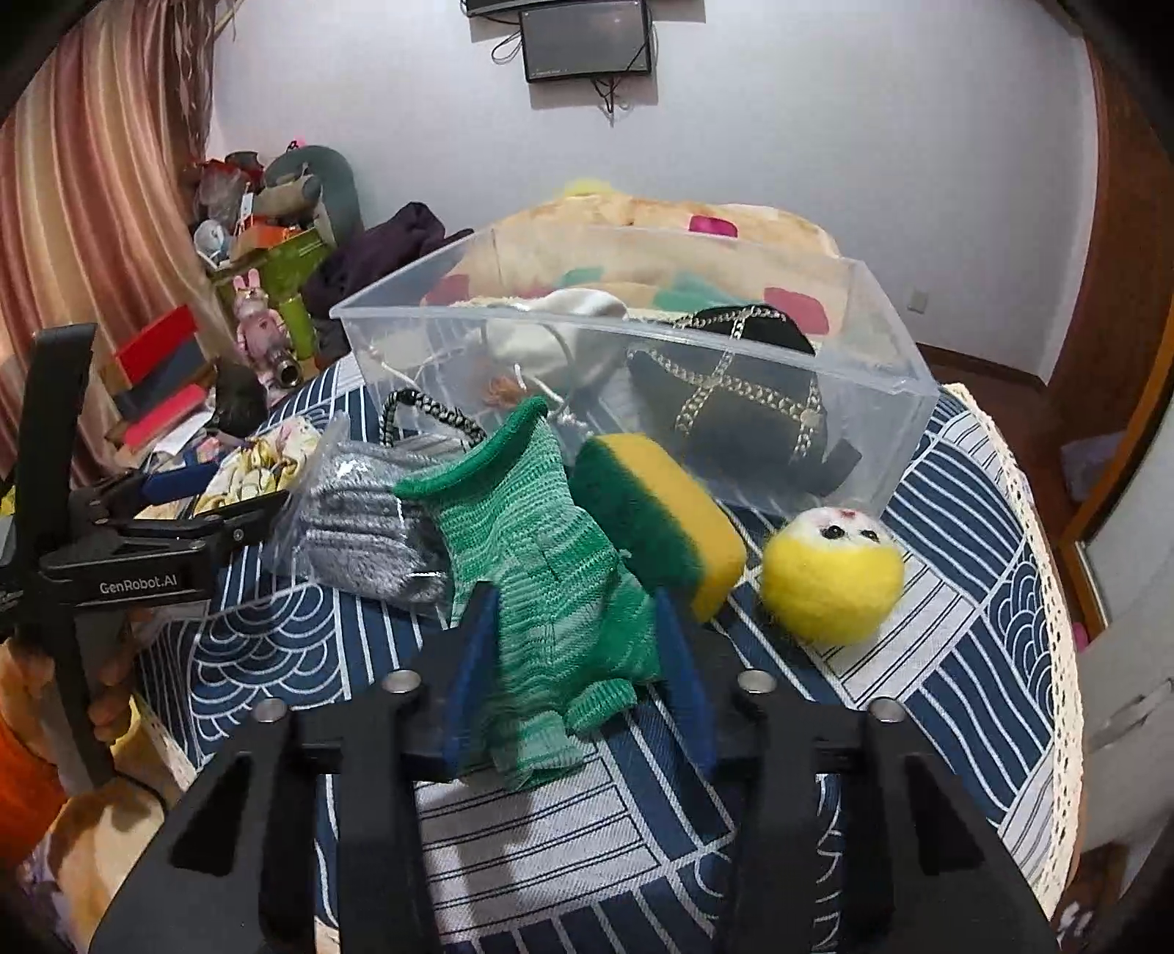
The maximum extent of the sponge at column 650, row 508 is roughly 6 cm.
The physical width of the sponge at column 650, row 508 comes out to 3 cm.
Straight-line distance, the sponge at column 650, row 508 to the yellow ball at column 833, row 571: 6 cm.
